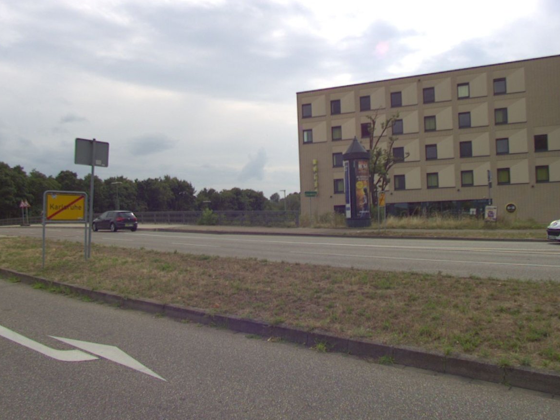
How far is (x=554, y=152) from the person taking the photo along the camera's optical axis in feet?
147

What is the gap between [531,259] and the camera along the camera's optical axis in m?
11.8

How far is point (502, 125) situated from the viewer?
46.2 meters

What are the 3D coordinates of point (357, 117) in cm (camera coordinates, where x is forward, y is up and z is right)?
(5081, 942, 809)

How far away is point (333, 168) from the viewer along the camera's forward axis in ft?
171

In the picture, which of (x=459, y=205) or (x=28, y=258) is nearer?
(x=28, y=258)

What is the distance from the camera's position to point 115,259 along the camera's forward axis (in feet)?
37.2

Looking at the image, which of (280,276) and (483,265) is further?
(483,265)

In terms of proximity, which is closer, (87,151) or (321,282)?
(321,282)

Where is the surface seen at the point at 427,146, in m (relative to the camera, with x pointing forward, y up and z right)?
(48.61, 6.09, 14.59)

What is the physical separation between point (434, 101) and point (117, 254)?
42.6 meters

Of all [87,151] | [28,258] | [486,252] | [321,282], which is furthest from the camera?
[486,252]

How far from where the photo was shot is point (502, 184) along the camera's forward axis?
46.4m

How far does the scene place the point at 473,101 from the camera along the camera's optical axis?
47.1 m

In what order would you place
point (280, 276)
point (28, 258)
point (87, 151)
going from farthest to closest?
point (28, 258)
point (87, 151)
point (280, 276)

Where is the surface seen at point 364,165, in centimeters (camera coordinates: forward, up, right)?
(2920, 258, 504)

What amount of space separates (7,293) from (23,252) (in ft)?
19.7

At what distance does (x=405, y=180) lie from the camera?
49254 mm

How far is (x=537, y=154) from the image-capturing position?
45274 mm

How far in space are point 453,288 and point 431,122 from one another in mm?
44987

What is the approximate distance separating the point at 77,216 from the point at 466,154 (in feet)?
141

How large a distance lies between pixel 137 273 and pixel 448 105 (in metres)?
44.3

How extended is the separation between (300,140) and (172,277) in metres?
45.3
